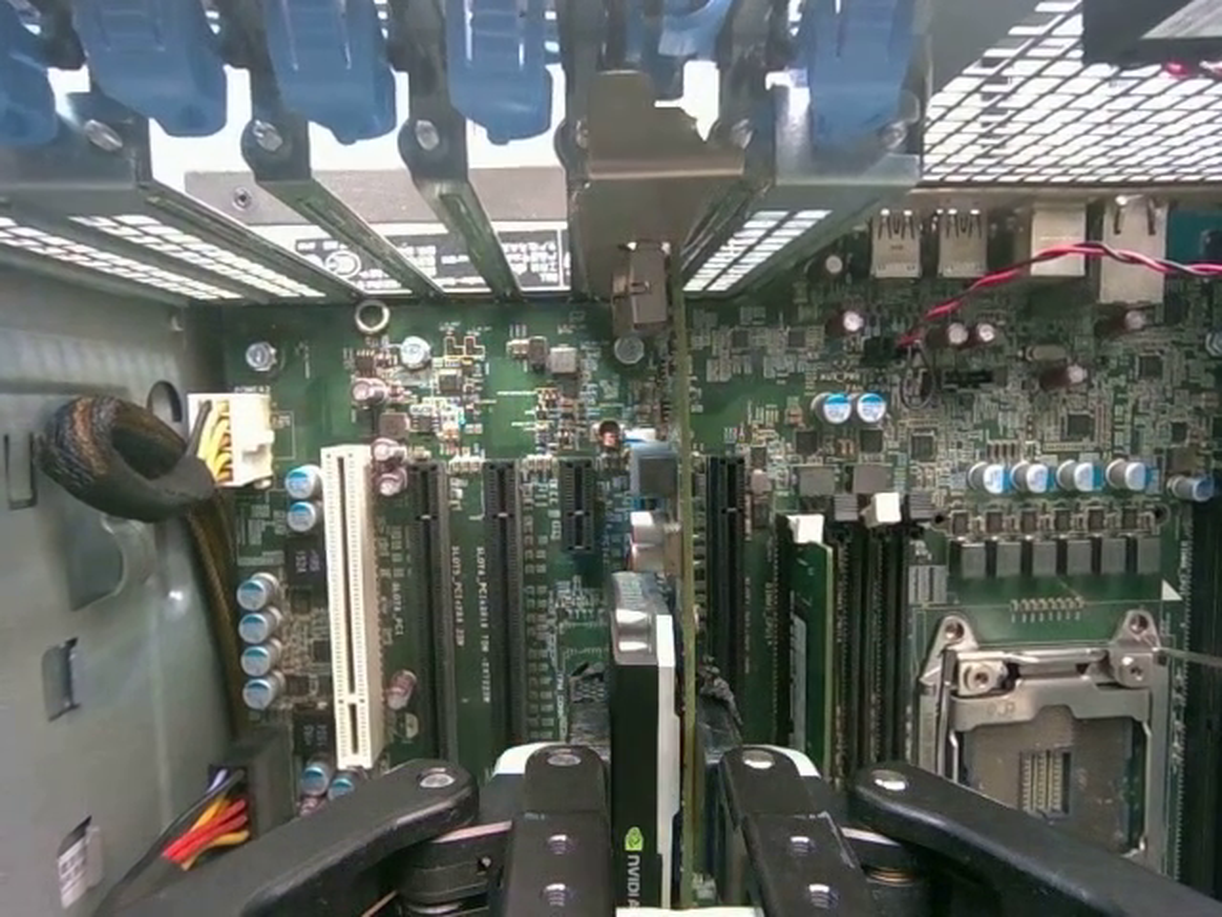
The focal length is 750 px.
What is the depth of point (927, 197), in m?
0.179
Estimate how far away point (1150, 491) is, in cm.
21.6
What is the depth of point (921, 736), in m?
0.216
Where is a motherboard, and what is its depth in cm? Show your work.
Location: (940, 533)
Edges: (239, 552), (1190, 576)
Apparent span = √((1190 - 239)² + (576 - 552)²) = 951 px
Actual span ≈ 27.4 cm
Distance = focal length · actual span / apparent span = 750 · 27.4 / 951 = 21.6 cm
